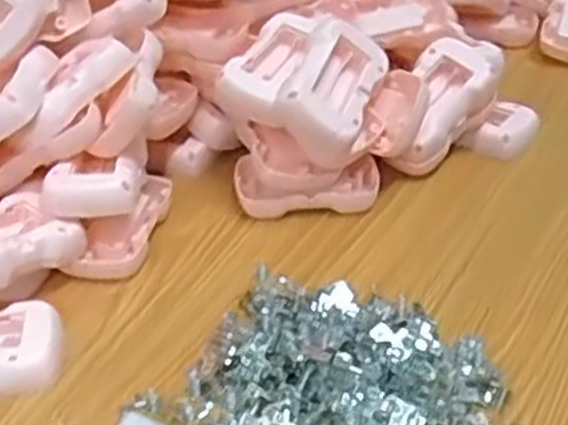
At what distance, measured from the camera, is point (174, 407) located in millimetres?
394

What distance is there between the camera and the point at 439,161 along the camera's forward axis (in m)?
0.567

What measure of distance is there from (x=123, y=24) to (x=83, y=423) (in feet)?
0.846

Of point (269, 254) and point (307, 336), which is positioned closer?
point (307, 336)

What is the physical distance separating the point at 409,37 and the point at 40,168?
10.58 inches

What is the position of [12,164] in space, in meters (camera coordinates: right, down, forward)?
(-0.157, -0.028, 0.480)

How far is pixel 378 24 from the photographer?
59.7cm

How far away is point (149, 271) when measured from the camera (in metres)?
0.487

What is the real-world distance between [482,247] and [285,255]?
117mm

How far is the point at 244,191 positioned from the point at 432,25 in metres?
0.184

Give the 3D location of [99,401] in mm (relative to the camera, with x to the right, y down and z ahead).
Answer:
(-89, 91, 402)

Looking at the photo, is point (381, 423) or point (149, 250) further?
point (149, 250)

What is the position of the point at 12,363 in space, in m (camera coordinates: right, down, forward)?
(-0.131, 0.073, 0.402)

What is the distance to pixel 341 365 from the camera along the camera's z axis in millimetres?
383

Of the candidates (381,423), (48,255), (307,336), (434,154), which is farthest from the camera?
(434,154)

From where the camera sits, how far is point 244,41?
552mm

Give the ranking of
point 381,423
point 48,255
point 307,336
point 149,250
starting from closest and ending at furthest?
point 381,423, point 307,336, point 48,255, point 149,250

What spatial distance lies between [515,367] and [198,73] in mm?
274

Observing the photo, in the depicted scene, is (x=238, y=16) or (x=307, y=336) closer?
(x=307, y=336)

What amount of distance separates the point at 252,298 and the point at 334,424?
0.348 feet

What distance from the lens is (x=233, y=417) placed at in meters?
0.387

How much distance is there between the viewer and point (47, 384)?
0.406m

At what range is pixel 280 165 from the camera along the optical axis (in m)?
0.523
